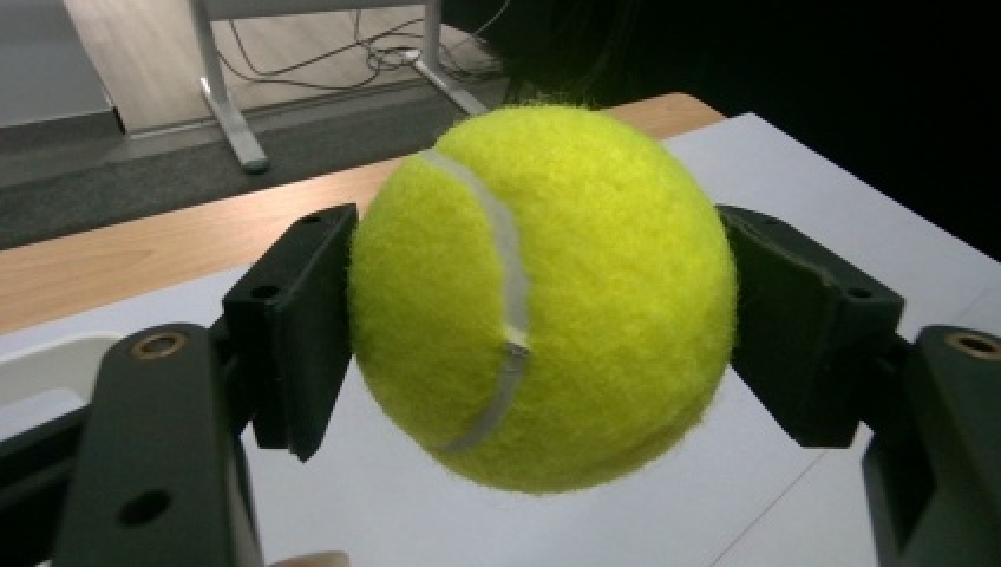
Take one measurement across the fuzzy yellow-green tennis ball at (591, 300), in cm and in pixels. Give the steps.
Real size ≈ 6.6 cm
Opposite edges: (350, 300), (735, 300)
Size in pixels = 735 − 350 = 385 px
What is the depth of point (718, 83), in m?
1.382
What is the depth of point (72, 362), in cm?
18.7
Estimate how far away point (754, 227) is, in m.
0.096
